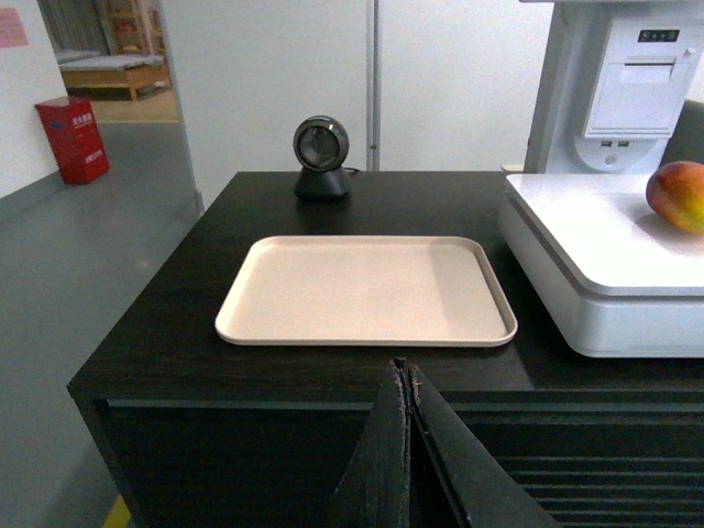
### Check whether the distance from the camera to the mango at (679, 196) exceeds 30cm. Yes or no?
Yes

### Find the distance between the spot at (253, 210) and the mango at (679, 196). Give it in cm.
56.8cm

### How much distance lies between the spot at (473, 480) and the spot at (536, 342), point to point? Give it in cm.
39.5cm

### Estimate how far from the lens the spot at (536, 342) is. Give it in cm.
42.9cm

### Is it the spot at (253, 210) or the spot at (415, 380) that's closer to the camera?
The spot at (415, 380)

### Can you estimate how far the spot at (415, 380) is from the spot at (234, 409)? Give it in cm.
34.7cm

